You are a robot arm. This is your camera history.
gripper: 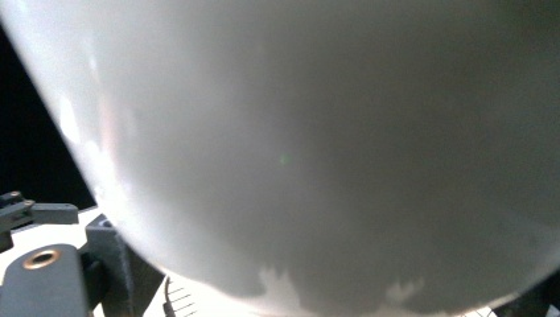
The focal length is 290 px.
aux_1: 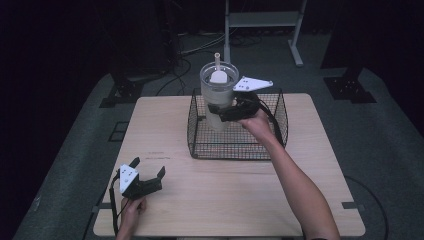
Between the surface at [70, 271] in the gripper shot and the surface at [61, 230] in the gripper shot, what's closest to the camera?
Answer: I'd say the surface at [70, 271] in the gripper shot.
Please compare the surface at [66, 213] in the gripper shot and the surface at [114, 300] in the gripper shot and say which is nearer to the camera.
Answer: That would be the surface at [114, 300] in the gripper shot.
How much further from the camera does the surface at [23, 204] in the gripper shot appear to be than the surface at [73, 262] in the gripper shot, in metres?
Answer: 0.237 meters.
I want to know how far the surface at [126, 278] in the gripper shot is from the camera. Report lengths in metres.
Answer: Maybe 0.069 meters.
